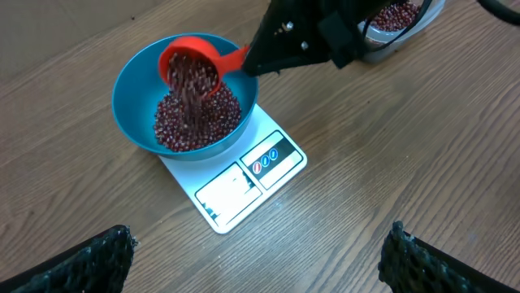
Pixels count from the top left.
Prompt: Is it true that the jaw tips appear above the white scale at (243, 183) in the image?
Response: no

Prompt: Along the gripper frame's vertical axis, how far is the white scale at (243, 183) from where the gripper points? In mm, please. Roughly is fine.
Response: down 119 millimetres

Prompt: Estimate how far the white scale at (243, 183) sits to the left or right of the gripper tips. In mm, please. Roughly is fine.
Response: left 22 millimetres

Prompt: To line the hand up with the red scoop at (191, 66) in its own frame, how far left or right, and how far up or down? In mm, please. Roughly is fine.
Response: left 70 millimetres, up 28 millimetres

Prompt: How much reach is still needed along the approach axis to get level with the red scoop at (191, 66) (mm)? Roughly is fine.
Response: 203 millimetres

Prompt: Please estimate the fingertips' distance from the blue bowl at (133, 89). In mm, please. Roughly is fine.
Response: 298 millimetres

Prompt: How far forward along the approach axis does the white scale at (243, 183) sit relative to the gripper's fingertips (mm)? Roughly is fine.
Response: 213 millimetres

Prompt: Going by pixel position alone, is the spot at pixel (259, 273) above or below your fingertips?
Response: below

